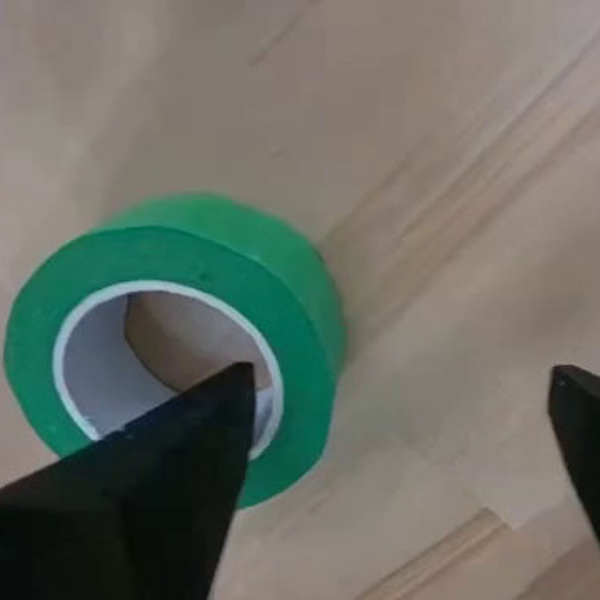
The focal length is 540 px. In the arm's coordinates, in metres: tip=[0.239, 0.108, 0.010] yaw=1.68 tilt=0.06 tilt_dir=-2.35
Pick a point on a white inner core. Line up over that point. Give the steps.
White inner core: pixel (264, 419)
Going straight down, the gripper lands at: (402, 376)
Gap right in the picture ≈ -0.027 m
Gap up in the picture ≈ 0.001 m
Picture right, in the arm's axes = (cos(yaw), sin(yaw)) = (cos(1.68), sin(1.68)) = (-0.109, 0.994)
Picture up, in the arm's axes = (-sin(yaw), cos(yaw)) = (-0.994, -0.109)
Move = gap right × picture right + gap up × picture up = -0.027 × (-0.109, 0.994) + 0.001 × (-0.994, -0.109) = (0.002, -0.027) m
Goal = tip + move = (0.239, 0.108) + (0.002, -0.027) = (0.241, 0.081) m
Distance to move = √(0.002² + (-0.027)²) = 0.027 m
Already lined up (within 0.02 m)? 0.027 ≥ 0.02, so no
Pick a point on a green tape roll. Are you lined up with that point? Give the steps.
Green tape roll: pixel (177, 340)
Going straight down, the gripper lands at: (402, 376)
Gap right in the picture ≈ -0.049 m
Gap up in the picture ≈ 0.007 m
Picture right, in the arm's axes = (cos(yaw), sin(yaw)) = (cos(1.68), sin(1.68)) = (-0.109, 0.994)
Picture up, in the arm's axes = (-sin(yaw), cos(yaw)) = (-0.994, -0.109)
Move = gap right × picture right + gap up × picture up = -0.049 × (-0.109, 0.994) + 0.007 × (-0.994, -0.109) = (-0.002, -0.049) m
Goal = tip + move = (0.239, 0.108) + (-0.002, -0.049) = (0.237, 0.059) m
Distance to move = √((-0.002)² + (-0.049)²) = 0.049 m
Lined up (within 0.02 m)? 0.049 ≥ 0.02, so no
